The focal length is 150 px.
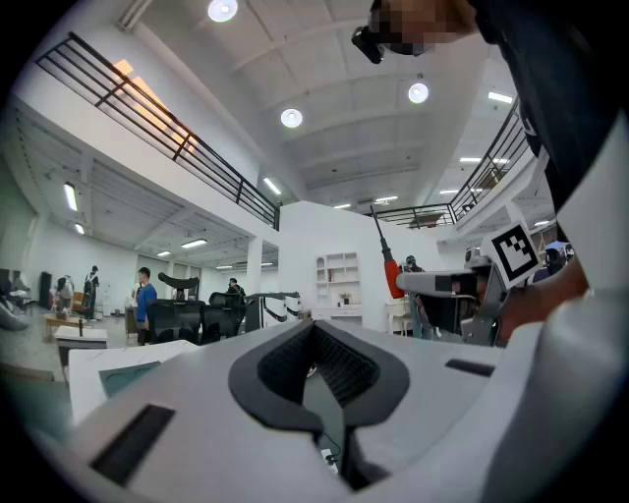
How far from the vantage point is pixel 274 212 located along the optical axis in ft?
14.54

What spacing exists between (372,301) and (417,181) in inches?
256.55

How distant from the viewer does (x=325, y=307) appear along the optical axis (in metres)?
3.15

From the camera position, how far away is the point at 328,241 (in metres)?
3.60

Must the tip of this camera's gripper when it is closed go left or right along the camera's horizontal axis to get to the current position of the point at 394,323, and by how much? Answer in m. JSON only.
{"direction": "right", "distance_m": 1.637}

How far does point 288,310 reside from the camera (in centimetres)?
290.9

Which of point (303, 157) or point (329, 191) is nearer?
point (303, 157)

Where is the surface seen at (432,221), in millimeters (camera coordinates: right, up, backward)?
(4537, 1023, -4641)

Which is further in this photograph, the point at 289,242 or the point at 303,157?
the point at 303,157

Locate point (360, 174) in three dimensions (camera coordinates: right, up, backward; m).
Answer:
(2.074, 3.228, -5.874)

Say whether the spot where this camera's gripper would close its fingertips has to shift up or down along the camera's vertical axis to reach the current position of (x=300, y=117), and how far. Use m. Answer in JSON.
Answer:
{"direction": "up", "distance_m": 3.217}

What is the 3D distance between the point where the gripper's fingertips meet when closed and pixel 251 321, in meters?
2.64

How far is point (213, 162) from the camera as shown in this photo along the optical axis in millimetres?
2321

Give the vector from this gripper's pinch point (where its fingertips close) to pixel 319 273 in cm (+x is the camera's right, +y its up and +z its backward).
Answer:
(16.8, -52.9, -329.7)

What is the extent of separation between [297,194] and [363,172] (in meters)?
2.97

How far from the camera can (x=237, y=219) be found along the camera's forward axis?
2.77 m

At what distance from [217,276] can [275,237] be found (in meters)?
4.64

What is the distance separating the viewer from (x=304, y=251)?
3.76m

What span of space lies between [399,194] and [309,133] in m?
5.61

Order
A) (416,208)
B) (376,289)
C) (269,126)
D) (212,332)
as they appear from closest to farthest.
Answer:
(212,332) < (376,289) < (269,126) < (416,208)

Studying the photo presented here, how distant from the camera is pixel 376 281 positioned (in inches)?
118.25

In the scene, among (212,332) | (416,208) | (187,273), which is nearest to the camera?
(212,332)

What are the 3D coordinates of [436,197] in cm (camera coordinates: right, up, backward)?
(660.8, 269.8, -629.1)

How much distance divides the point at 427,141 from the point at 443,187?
9.136ft

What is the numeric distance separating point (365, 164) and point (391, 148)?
120.5 cm

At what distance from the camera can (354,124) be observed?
3768 mm

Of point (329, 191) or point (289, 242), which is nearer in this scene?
point (289, 242)
